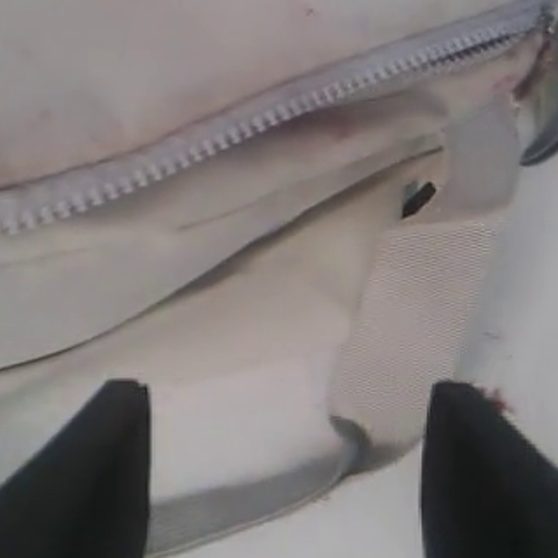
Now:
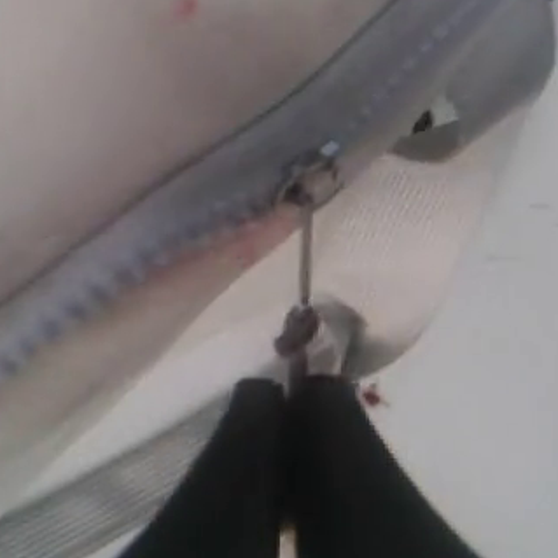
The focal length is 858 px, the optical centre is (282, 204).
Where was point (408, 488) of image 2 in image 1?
on the gripper
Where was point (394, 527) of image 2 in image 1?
on the gripper
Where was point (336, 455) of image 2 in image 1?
on the gripper
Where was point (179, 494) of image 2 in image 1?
on the gripper
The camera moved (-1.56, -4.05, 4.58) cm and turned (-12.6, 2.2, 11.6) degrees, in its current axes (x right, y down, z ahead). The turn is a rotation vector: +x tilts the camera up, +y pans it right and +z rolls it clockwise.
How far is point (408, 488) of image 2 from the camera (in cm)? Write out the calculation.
Same point in image 1: it moves with the camera, so can't triangulate
Estimated depth ≈ 8.8 cm
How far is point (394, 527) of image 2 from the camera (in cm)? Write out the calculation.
Same point in image 1: it moves with the camera, so can't triangulate
Estimated depth ≈ 8.0 cm
